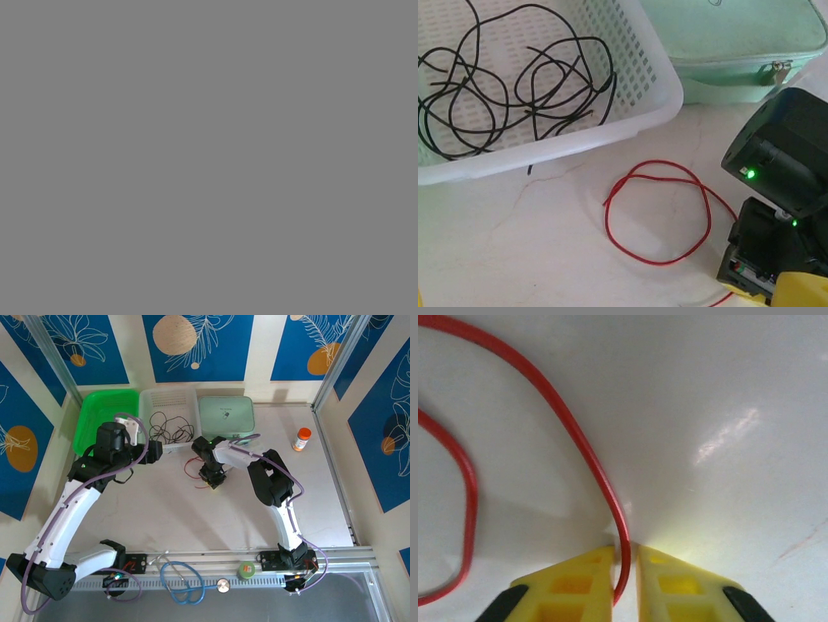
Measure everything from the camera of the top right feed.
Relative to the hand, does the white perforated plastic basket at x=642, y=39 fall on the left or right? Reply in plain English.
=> Looks like right.
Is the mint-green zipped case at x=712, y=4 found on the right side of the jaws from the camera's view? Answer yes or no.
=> yes
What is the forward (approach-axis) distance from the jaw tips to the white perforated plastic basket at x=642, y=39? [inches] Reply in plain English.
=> Estimated 12.9 inches.
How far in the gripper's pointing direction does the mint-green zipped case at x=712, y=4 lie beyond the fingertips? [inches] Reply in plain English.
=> Roughly 16.3 inches ahead of the tips.
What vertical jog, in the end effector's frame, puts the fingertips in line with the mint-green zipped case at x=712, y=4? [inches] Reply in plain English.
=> Approximately 0.8 inches up.
